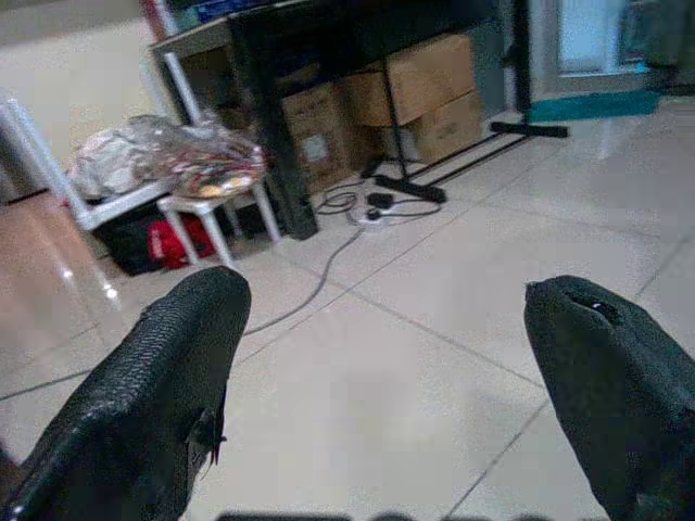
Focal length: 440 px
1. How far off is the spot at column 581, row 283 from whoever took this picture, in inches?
Estimated at 3.5 inches.
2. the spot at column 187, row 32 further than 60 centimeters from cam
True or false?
true
